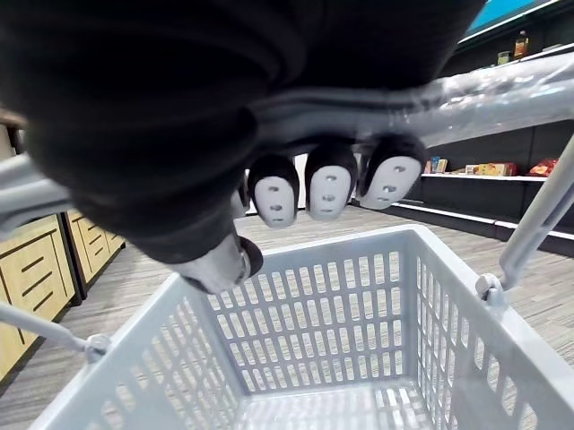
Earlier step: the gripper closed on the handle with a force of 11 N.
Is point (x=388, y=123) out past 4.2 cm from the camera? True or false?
true

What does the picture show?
A black robotic hand holds an empty grey shopping basket in a room with shelves and wooden drawers.

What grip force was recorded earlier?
The recorded grip force was 11 N.

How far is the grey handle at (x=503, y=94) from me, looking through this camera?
6.6 cm

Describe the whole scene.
A black robotic hand with light grey fingertip pads is gripping the handle of an empty grey plastic basket. Dark shelves with some packaged goods stand on the right, and light wooden drawers are on the left. The floor has a grey wood-like pattern.

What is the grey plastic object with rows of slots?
An empty shopping basket.

